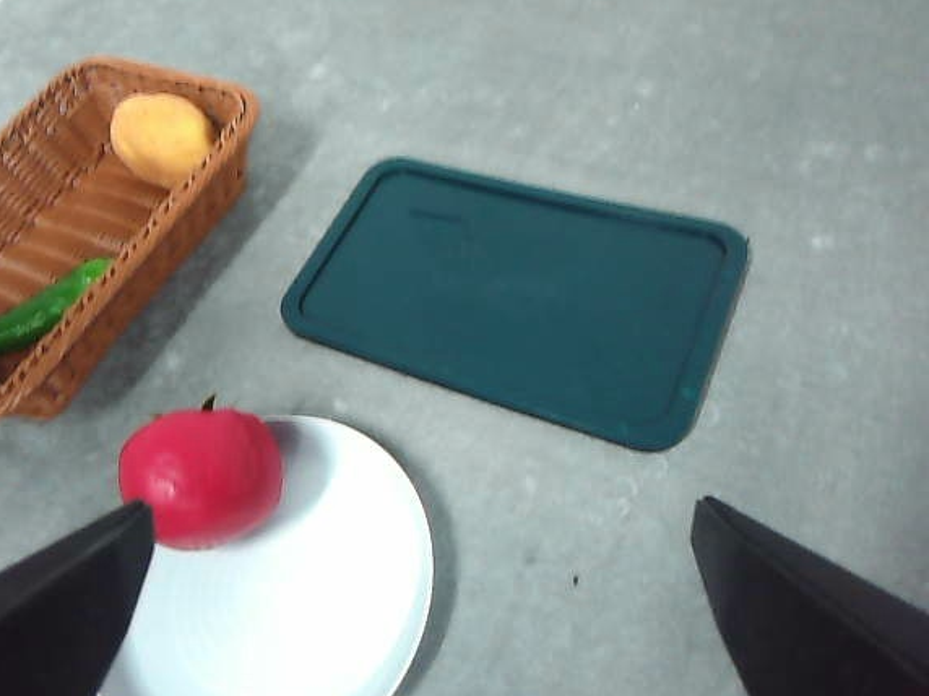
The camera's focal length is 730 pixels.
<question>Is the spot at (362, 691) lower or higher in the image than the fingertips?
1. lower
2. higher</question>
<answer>1.</answer>
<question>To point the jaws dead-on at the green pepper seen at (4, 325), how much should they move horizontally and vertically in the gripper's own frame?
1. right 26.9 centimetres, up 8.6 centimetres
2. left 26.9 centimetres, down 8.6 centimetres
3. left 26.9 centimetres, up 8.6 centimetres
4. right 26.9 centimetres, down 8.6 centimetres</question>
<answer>2.</answer>
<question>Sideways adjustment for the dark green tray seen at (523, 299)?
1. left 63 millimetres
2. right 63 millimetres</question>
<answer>2.</answer>
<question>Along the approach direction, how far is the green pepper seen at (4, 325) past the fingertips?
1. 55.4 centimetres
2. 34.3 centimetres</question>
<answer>2.</answer>
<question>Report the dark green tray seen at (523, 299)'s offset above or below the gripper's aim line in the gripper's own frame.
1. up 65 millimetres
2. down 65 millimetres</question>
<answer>2.</answer>
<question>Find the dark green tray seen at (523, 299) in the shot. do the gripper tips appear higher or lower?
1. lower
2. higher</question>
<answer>1.</answer>
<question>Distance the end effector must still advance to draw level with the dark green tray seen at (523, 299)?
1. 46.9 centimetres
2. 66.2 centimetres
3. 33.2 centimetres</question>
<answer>3.</answer>
